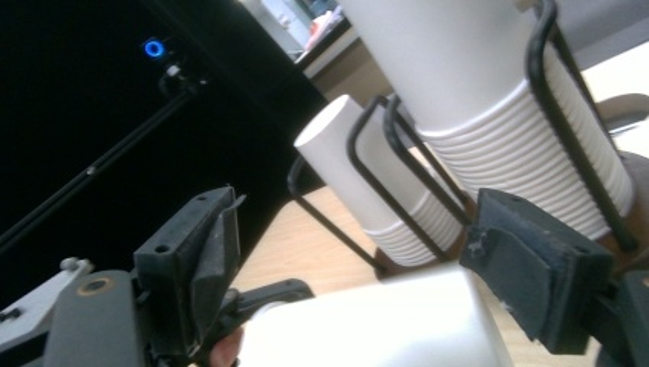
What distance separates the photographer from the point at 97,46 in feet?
4.07

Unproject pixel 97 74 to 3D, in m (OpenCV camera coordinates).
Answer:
(-0.845, -0.408, 1.230)

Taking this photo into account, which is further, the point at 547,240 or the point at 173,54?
the point at 173,54

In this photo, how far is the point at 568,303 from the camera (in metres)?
0.07

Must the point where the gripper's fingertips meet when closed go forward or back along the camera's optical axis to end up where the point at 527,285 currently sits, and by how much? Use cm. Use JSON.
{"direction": "back", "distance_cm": 3.5}

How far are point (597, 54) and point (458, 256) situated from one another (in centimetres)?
162.6

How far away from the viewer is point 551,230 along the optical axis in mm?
73

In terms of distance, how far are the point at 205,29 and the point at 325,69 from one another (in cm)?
89.3

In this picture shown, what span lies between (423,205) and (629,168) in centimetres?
12.1

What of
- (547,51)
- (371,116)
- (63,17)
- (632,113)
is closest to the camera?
(547,51)

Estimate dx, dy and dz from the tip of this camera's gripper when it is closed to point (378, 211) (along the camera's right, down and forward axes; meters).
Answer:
(0.031, 0.014, 0.131)

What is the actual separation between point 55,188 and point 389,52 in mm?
1284

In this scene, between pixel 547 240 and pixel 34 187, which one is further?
pixel 34 187

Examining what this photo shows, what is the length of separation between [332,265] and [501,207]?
0.990 ft

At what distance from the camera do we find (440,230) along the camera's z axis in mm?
246

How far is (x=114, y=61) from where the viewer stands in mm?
1276

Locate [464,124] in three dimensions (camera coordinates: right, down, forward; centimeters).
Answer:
(6.7, -2.8, 15.9)

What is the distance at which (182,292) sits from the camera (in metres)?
0.07

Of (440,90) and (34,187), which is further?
(34,187)

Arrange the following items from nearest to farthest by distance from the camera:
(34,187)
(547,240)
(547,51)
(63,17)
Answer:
(547,240) < (547,51) < (34,187) < (63,17)

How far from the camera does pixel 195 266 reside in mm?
76

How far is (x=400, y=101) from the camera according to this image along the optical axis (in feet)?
0.66

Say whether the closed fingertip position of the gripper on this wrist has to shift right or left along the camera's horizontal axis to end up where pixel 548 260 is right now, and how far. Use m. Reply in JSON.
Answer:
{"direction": "right", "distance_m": 0.039}

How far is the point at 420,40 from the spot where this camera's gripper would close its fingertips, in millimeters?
85

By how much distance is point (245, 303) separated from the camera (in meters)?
0.18

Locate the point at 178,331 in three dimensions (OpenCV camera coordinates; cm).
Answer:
(-3.2, 3.3, 7.3)

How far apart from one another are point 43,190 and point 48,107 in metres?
0.29
